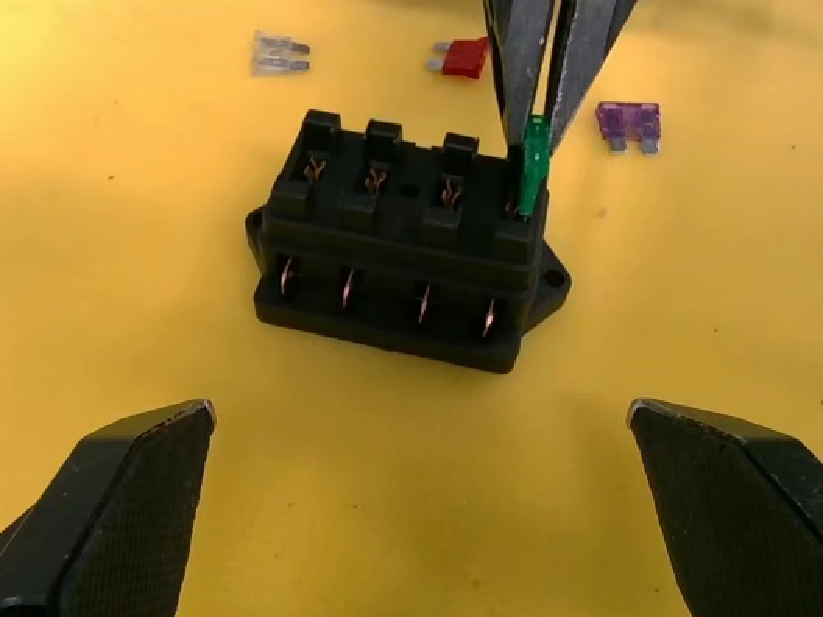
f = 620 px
Query: Guess how far the tan fuse at pixel (279, 53) is from the lens. I need it in cm. Number only.
Result: 21.2
Query: Can you tell whether the purple fuse at pixel (628, 123) is broader than 4 cm?
Result: no
Query: What's the camera's distance to the red fuse at pixel (462, 58) (cm)? Number only.
Result: 20.8
